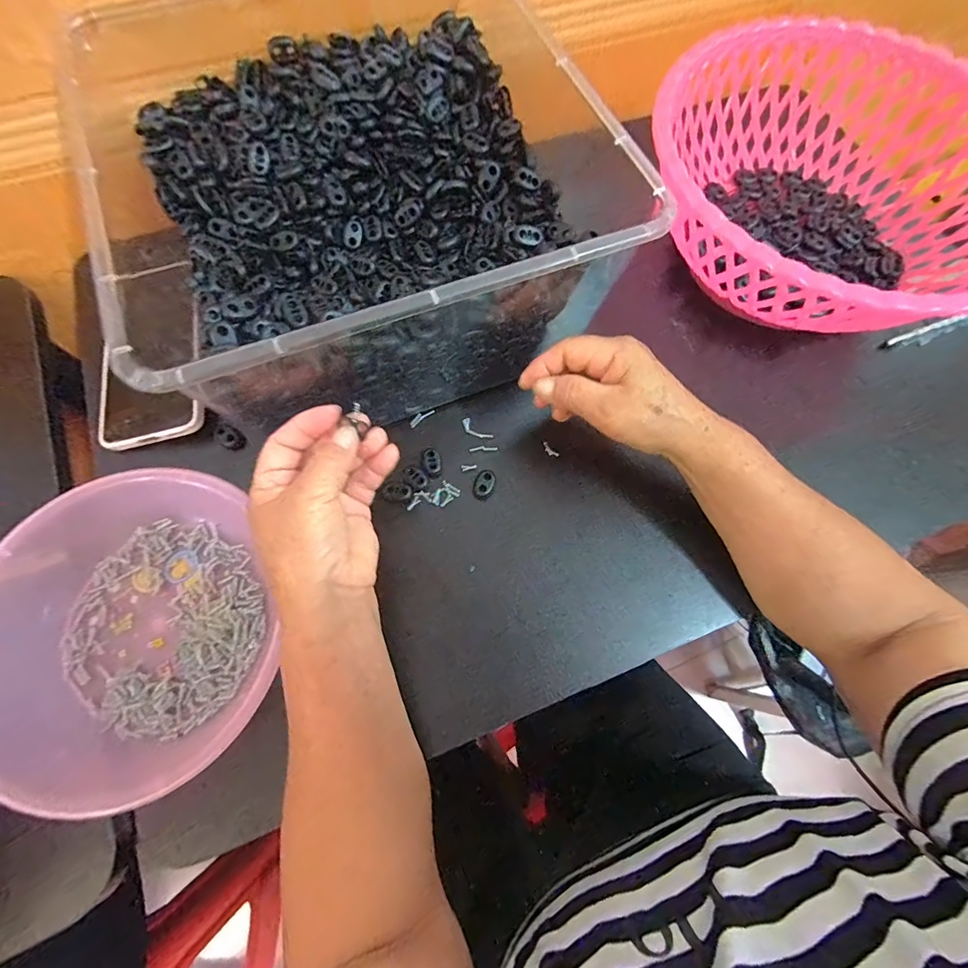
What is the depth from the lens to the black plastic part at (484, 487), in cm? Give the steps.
Edge pixels: (484, 469), (484, 501)
Real size across the line of sight ≈ 2.4 cm
Size in pixels = 501 - 469 = 32 px
Focal length ≈ 440 px
Depth = focal length · real size / size in pixels = 440 · 2.4 / 32 = 33.0 cm
